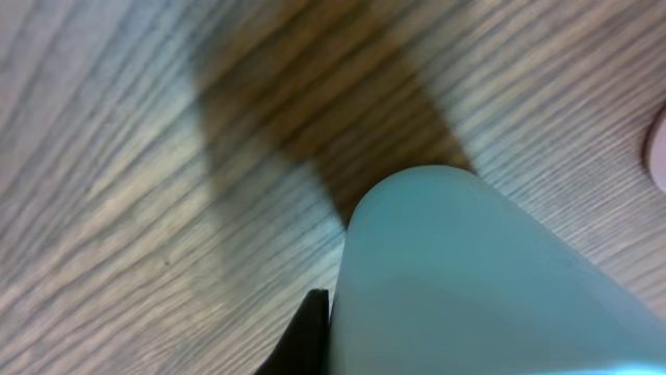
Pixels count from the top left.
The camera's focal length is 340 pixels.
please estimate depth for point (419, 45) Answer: 10.0 centimetres.
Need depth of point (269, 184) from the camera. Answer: 11.9 centimetres.
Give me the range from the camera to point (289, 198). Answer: 12.3 centimetres.
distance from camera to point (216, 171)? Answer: 11.5 centimetres.
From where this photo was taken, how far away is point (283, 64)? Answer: 10.0 centimetres.
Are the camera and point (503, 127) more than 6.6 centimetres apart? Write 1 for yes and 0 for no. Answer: 1
